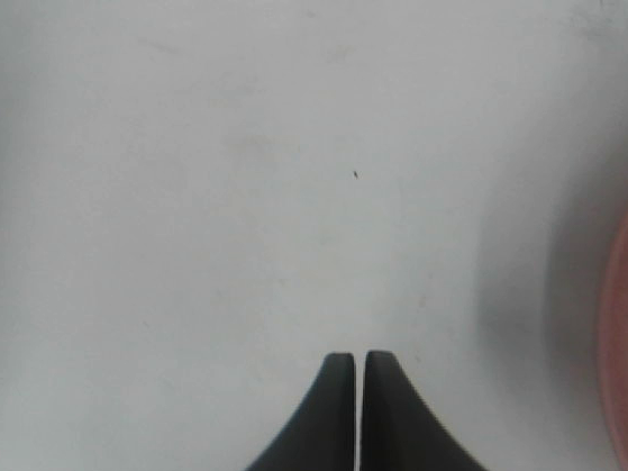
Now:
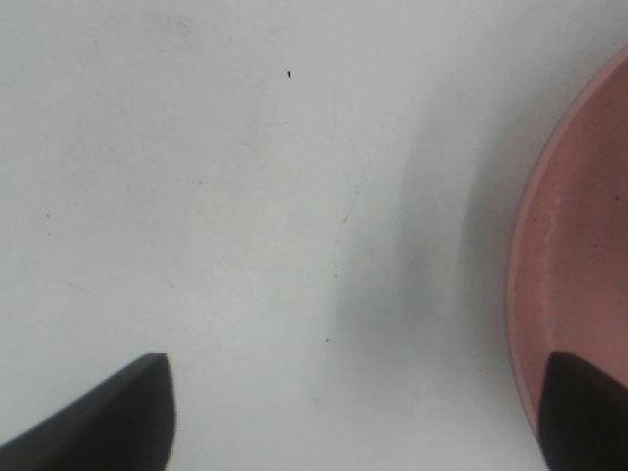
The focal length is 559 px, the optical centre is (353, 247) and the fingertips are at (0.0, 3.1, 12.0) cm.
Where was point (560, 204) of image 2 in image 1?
out of view
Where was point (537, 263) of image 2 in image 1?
[627, 331]
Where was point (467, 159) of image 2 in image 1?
[540, 233]
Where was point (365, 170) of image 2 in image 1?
[437, 254]
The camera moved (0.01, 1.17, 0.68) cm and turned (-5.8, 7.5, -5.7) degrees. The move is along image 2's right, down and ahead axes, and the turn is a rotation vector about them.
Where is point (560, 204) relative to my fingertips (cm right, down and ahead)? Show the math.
Match in image 1: out of view, so can't triangulate
Depth ~ 20.3 cm
Right of the camera = (x - centre x) * depth / focal length = (560 - 353) * 20.3 / 559 = 7.5 cm
Down from the camera = (y - centre y) * depth / focal length = (204 - 247) * 20.3 / 559 = -1.6 cm
Offset = (right, down, depth) - fingertips = (7.5, -1.6, 20.3) - (0.0, 3.1, 12.0) = (7.5, -4.7, 8.3) cm
Between the fingers? no
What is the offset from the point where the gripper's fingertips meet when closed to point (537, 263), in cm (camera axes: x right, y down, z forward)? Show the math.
Match in image 1: (627, 331)
Lens distortion: small
Corrected for the turn = (627, 331) rotated by (5.8, -7.5, 5.7) degrees = (533, 293)
Shift in y = 293 - 263 = 30 px
Pixels from centre = 293 - 247 = 46 px
Depth = (focal length * move down - pixels from centre * move ahead) / shift = (559 * 1.17 - 46 * 0.68) / 30 = (654.03 - 31.28) / 30 = 622.75 / 30 = 20.8 cm
Right of the camera = (x - centre x) * depth / focal length = (537 - 353) * 20.8 / 559 = 6.8 cm
Down from the camera = (y - centre y) * depth / focal length = (263 - 247) * 20.8 / 559 = 0.6 cm
Offset = (right, down, depth) - fingertips = (6.8, 0.6, 20.8) - (0.0, 3.1, 12.0) = (6.8, -2.5, 8.8) cm
Between the fingers? no
